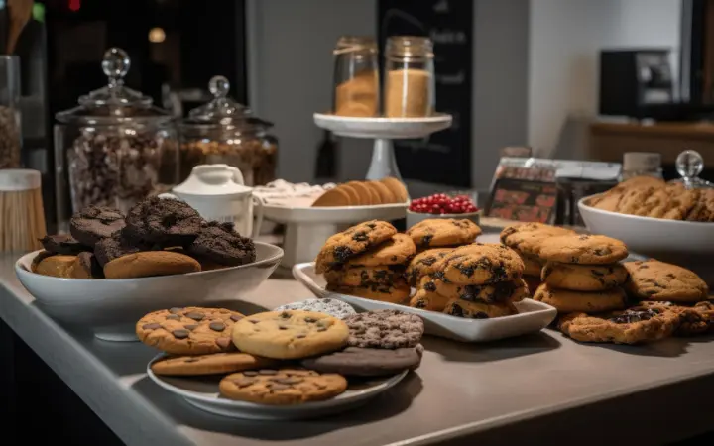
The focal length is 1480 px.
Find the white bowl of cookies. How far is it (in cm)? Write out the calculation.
Location: (140, 266)
Edges: (19, 279), (281, 250)
Span in pixels = √((281 - 19)² + (279 - 250)²) = 264 px
True span ≈ 26.1 cm
Distance = focal length × true span / span in pixels = 1480 × 26.1 / 264 = 146.3 cm
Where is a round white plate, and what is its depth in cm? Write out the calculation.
Location: (252, 410)
Edges: (149, 377), (395, 385)
Span in pixels = √((395 - 149)² + (385 - 377)²) = 246 px
True span ≈ 20.2 cm
Distance = focal length × true span / span in pixels = 1480 × 20.2 / 246 = 121.5 cm
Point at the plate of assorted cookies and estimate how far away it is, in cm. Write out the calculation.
Location: (281, 357)
Edges: (148, 365), (421, 353)
Span in pixels = √((421 - 148)² + (365 - 353)²) = 273 px
True span ≈ 23.2 cm
Distance = focal length × true span / span in pixels = 1480 × 23.2 / 273 = 125.8 cm
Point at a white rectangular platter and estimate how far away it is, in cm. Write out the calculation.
Location: (445, 321)
Edges: (297, 279), (544, 327)
Span in pixels = √((544 - 297)² + (327 - 279)²) = 252 px
True span ≈ 24.2 cm
Distance = focal length × true span / span in pixels = 1480 × 24.2 / 252 = 142.1 cm
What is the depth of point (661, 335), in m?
1.42
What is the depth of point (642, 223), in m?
1.61
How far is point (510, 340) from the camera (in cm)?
143.4
